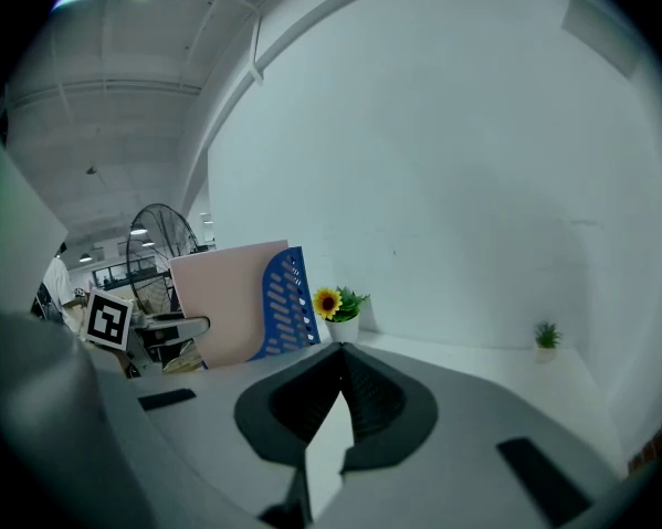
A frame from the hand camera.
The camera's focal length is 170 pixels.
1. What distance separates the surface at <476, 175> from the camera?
25.5cm
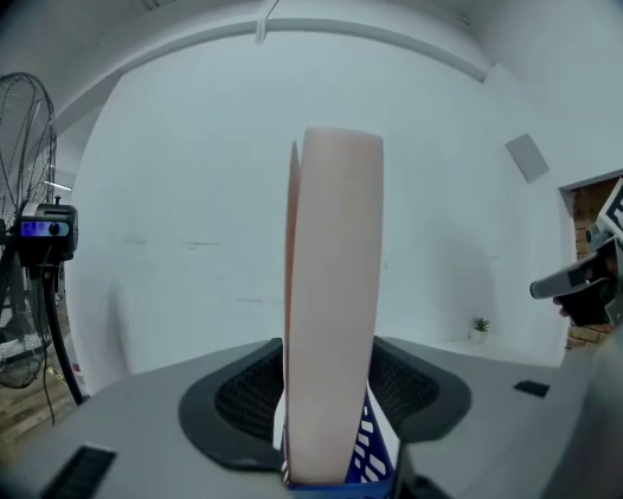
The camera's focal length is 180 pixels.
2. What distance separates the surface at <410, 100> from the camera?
51.6cm
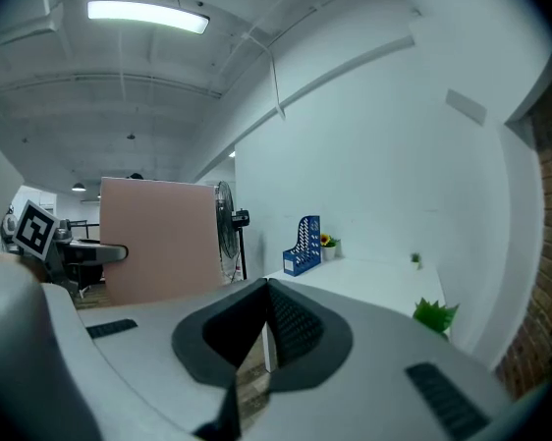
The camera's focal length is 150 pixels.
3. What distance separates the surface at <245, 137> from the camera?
176.6cm
